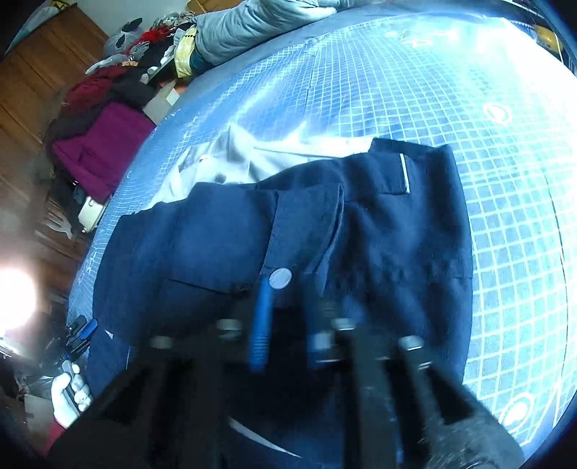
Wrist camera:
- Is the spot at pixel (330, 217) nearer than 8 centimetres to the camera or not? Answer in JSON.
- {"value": false}
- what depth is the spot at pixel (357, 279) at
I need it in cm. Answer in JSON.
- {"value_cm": 13.7}
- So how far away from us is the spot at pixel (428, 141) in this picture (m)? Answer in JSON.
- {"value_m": 0.164}
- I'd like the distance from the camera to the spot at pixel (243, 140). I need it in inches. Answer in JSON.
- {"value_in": 10.4}
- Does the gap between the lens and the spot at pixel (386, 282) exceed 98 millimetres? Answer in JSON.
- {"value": true}
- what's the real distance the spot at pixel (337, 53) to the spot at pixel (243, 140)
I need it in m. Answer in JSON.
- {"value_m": 0.306}
